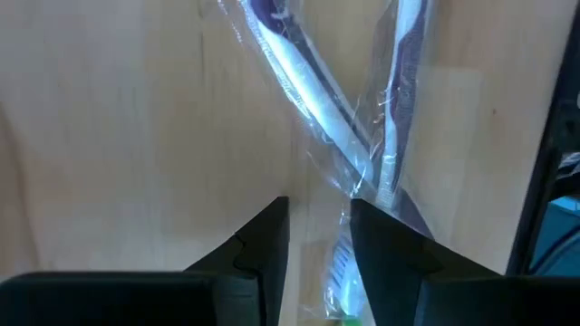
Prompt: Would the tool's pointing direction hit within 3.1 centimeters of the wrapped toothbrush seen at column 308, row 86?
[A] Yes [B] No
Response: [B] No

